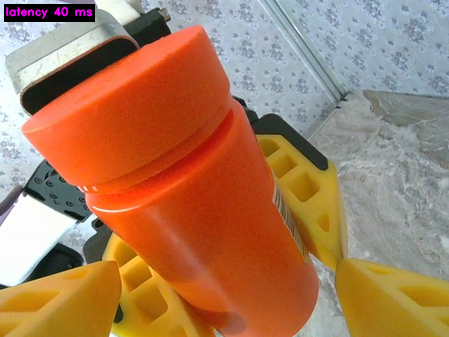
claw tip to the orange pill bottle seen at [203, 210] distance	4 cm
